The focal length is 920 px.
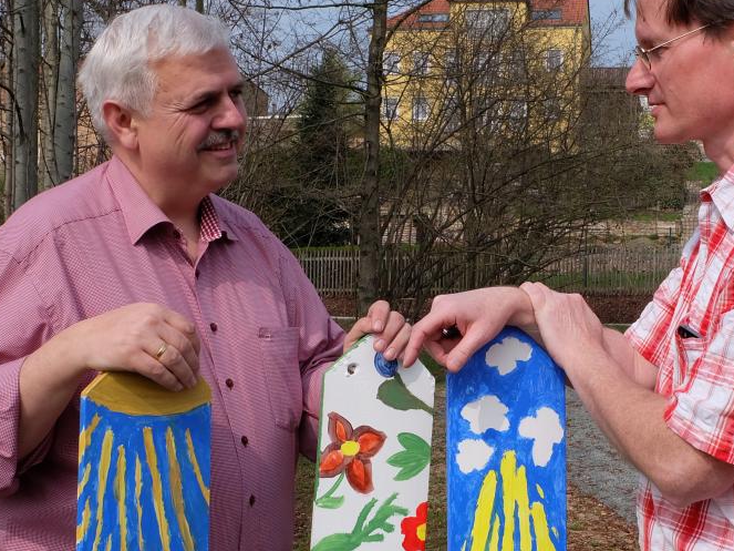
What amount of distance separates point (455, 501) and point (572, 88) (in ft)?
26.9

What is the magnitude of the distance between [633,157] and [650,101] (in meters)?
8.34

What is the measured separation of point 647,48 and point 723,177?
252 mm

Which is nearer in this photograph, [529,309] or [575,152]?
[529,309]

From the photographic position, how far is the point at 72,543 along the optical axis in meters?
1.63

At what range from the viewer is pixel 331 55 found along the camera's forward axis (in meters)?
8.09

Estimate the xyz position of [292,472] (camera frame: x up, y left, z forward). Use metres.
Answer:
(-0.41, 0.15, 1.91)

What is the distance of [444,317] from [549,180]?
311 inches

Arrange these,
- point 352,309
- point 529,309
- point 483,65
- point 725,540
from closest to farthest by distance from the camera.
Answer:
1. point 725,540
2. point 529,309
3. point 483,65
4. point 352,309

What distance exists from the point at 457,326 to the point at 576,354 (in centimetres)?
22

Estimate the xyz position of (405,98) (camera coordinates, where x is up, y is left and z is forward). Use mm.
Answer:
(1723, -379, 8930)

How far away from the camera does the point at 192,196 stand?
1854 mm

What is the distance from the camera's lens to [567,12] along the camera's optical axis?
30.2 ft

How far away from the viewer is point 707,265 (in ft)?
4.69

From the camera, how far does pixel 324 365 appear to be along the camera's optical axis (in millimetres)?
1964

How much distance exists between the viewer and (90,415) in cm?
147

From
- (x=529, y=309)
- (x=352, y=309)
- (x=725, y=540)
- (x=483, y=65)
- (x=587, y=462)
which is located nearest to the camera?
(x=725, y=540)

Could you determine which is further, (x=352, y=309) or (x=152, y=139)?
(x=352, y=309)

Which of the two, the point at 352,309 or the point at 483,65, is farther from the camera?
the point at 352,309

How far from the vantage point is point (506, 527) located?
5.26 ft

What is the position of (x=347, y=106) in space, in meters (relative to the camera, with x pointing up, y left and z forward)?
(1.59, 0.19, 8.72)

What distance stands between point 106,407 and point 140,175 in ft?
1.79

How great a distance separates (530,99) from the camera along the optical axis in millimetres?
8984
